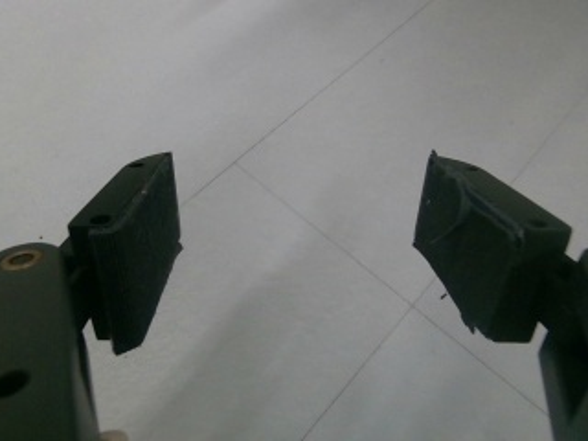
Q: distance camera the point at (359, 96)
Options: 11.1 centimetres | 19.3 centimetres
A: 19.3 centimetres
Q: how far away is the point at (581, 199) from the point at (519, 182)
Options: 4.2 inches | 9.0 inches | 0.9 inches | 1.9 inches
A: 0.9 inches
